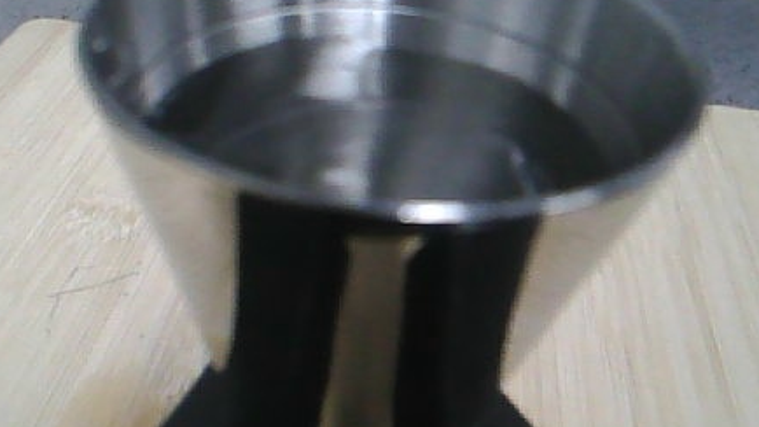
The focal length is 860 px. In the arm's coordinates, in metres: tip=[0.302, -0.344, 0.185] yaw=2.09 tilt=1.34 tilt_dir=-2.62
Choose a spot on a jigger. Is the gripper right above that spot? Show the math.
Jigger: at (389, 151)
Going straight down, the gripper lands at: (342, 380)
Error right in the image ≈ 0.004 m
Error up in the image ≈ -0.008 m (as if seen from straight overhead; perspective puts the point's pixel above the landing spot)
Image right, in the arm's axes = (cos(yaw), sin(yaw)) = (cos(2.09), sin(2.09)) = (-0.496, 0.868)
Image up, in the arm's axes = (-sin(yaw), cos(yaw)) = (-0.868, -0.496)
Move = error right × image right + error up × image up = 0.004 × (-0.496, 0.868) + (-0.008) × (-0.868, -0.496) = (0.005, 0.007) m
Target = tip + move = (0.302, -0.344) + (0.005, 0.007) = (0.307, -0.337) m
Length of the move = √(0.005² + 0.007²) = 0.009 m
Lined up (within 0.02 m)? 0.009 < 0.02, so yes
